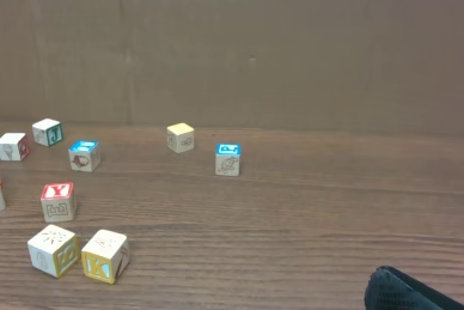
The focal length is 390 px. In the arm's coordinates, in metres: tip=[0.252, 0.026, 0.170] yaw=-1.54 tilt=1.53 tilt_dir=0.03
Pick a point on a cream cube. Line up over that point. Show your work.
Cream cube: at (54, 244)
Going straight down, the gripper lands: below the picture
Offset right in the picture: about -0.114 m
Offset up in the picture: about 0.190 m
Picture right, in the arm's axes = (cos(yaw), sin(yaw)) = (cos(-1.54), sin(-1.54)) = (0.031, -1.000)
Picture up, in the arm's axes = (-sin(yaw), cos(yaw)) = (1.000, 0.031)
Move = offset right * picture right + offset up * picture up = -0.114 * (0.031, -1.000) + 0.190 * (1.000, 0.031) = (0.186, 0.120) m
New position = tip + move = (0.252, 0.026) + (0.186, 0.120) = (0.438, 0.146) m
Length of the move = sqrt(0.186^2 + 0.120^2) = 0.221 m
Lined up to begin with (within 0.02 m)? 0.221 >= 0.02, so no
